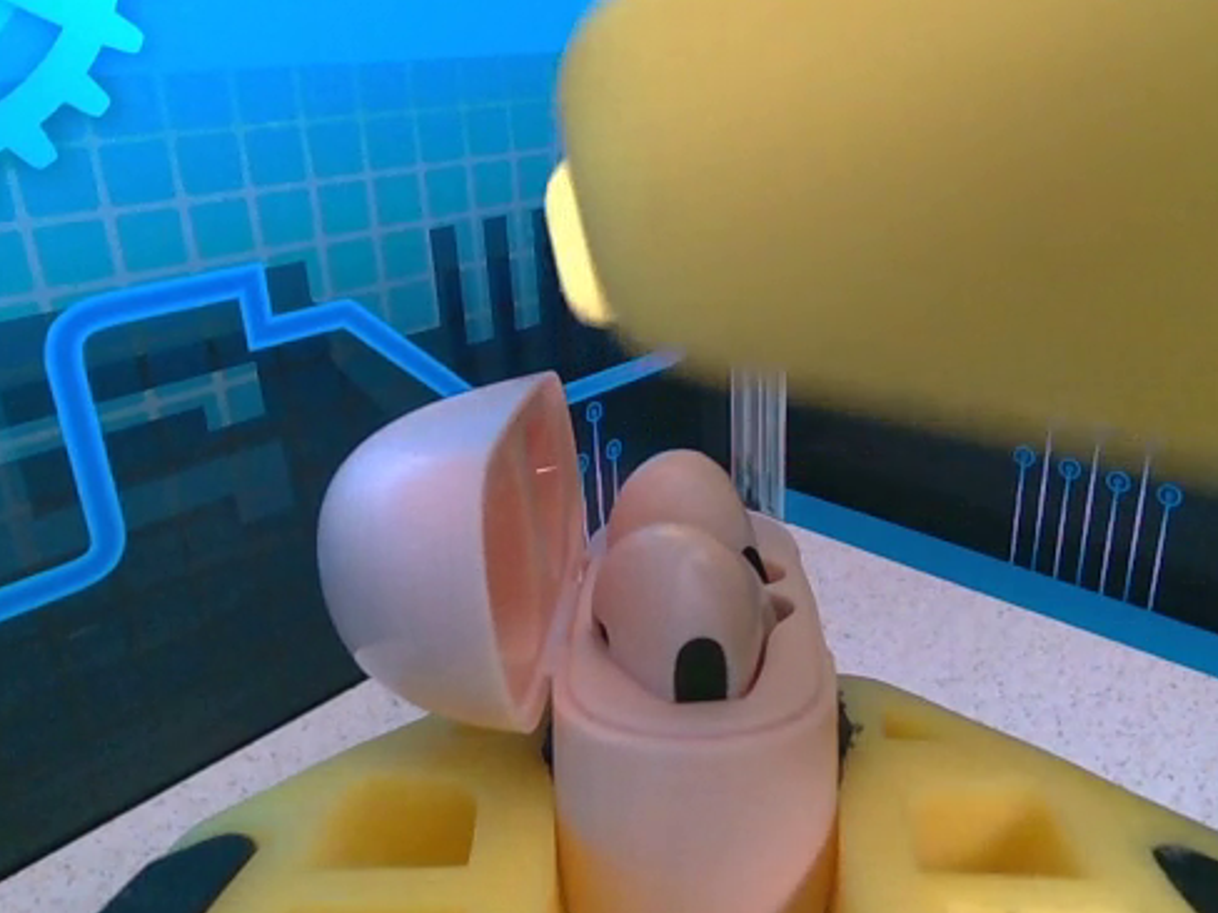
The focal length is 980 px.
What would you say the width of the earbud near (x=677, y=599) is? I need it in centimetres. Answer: about 1.2 cm
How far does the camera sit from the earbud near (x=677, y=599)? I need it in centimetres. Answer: about 6.3 cm
